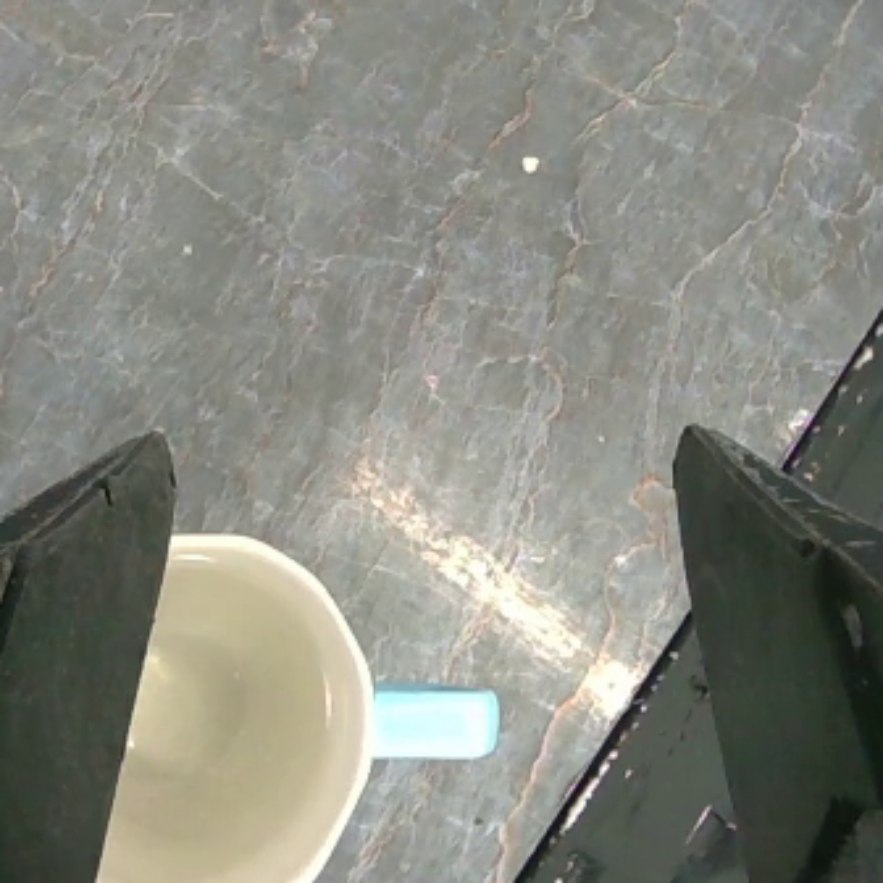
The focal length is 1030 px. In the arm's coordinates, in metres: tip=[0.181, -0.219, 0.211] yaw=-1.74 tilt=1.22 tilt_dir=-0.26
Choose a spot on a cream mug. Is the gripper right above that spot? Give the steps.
Cream mug: pixel (258, 729)
Where the gripper would land: (285, 577)
Offset right in the picture ≈ -0.012 m
Offset up in the picture ≈ -0.044 m
Picture right, in the arm's axes = (cos(yaw), sin(yaw)) = (cos(-1.74), sin(-1.74)) = (-0.168, -0.986)
Picture up, in the arm's axes = (-sin(yaw), cos(yaw)) = (0.986, -0.168)
Move = offset right × picture right + offset up × picture up = -0.012 × (-0.168, -0.986) + (-0.044) × (0.986, -0.168) = (-0.041, 0.019) m
Target = tip + move = (0.181, -0.219) + (-0.041, 0.019) = (0.140, -0.200) m
Distance to move = √((-0.041)² + 0.019²) = 0.045 m
Lined up (within 0.02 m)? 0.045 ≥ 0.02, so no
